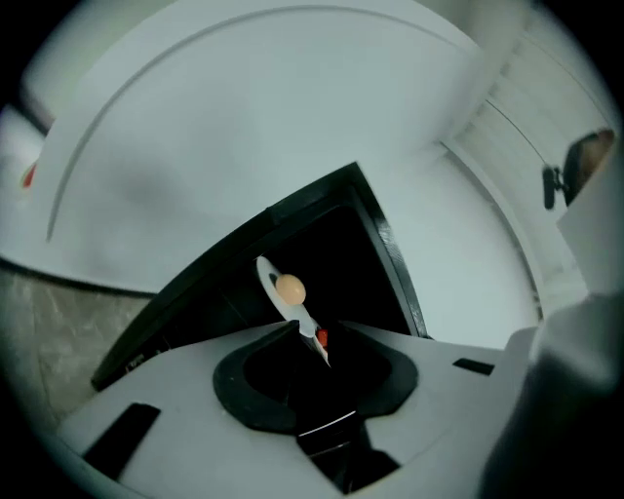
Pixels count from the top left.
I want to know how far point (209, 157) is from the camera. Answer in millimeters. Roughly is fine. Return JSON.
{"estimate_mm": 344}
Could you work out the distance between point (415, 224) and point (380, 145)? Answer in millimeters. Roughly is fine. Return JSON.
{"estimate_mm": 596}
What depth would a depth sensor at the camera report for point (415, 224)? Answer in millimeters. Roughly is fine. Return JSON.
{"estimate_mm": 939}
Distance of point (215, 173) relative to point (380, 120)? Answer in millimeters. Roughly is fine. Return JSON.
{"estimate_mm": 774}
